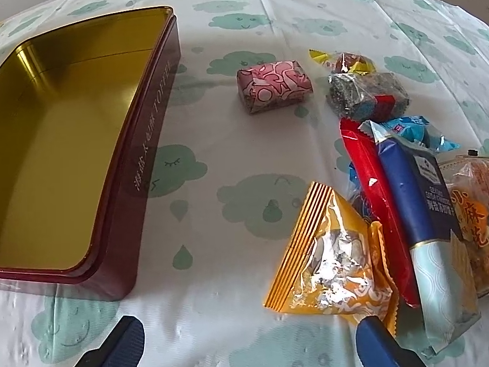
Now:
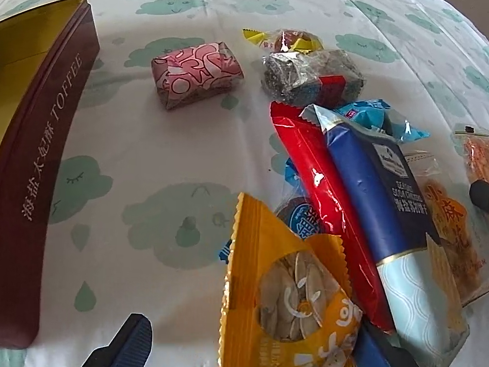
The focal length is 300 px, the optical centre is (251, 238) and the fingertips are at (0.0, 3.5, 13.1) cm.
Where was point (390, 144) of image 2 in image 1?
[428, 156]
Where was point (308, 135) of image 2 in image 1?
[368, 142]
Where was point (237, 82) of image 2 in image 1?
[308, 95]
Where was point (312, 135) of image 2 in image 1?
[367, 145]
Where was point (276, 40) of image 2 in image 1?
[337, 61]
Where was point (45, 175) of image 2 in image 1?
[148, 157]
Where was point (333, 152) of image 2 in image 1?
[383, 159]
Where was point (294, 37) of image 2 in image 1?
[352, 60]
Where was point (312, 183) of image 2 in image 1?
[367, 184]
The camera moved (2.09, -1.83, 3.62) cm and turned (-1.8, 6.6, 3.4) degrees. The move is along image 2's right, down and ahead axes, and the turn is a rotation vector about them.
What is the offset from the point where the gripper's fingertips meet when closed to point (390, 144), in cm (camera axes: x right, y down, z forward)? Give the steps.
Same point in image 1: (428, 156)
Lens distortion: too large to triangulate
Depth by eye ≈ 13.1 cm
Right of the camera ≈ 6.8 cm
Down from the camera ≈ -4.6 cm
Offset = (right, down, depth) − fingertips = (6.8, -4.6, 13.1) − (0.0, 3.5, 13.1) = (6.8, -8.1, 0.0) cm
Between the fingers? no
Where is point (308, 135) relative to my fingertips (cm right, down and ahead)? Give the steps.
Same point in image 1: (368, 142)
Lens distortion: too large to triangulate
Depth by eye ≈ 12.4 cm
Right of the camera ≈ 2.5 cm
Down from the camera ≈ -4.5 cm
Offset = (right, down, depth) − fingertips = (2.5, -4.5, 12.4) − (0.0, 3.5, 13.1) = (2.5, -8.0, -0.7) cm
Between the fingers? no
